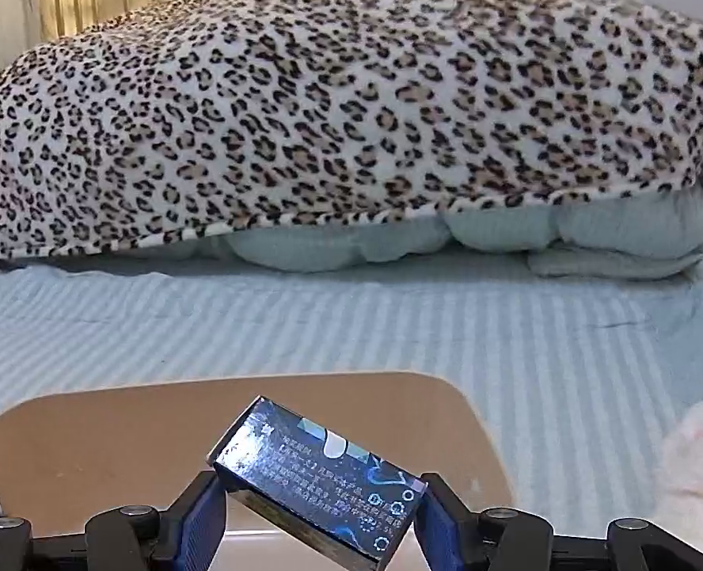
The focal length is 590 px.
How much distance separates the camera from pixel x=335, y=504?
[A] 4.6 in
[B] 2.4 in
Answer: A
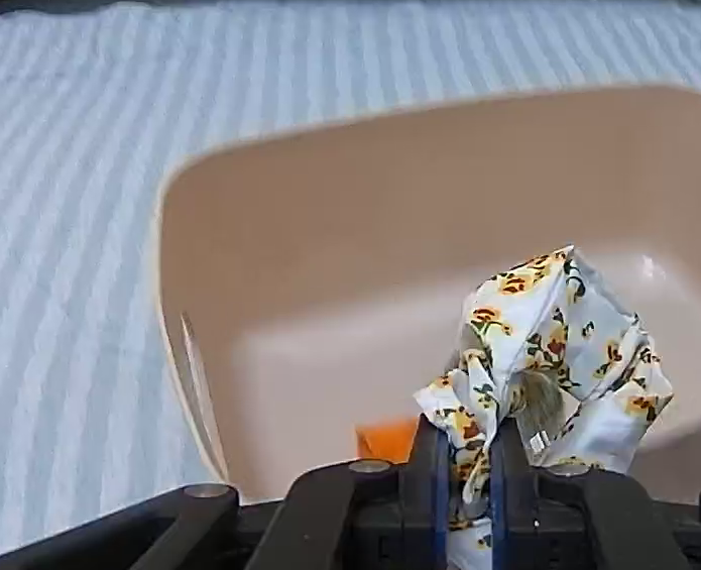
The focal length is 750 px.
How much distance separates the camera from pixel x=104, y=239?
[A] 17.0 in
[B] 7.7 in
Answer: A
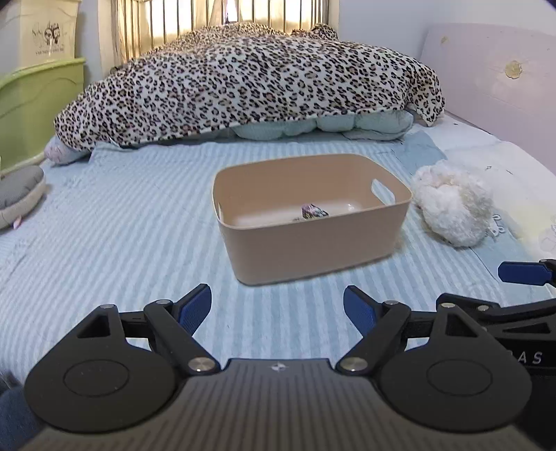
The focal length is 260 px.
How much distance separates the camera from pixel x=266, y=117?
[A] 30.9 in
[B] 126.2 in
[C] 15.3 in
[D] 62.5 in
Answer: A
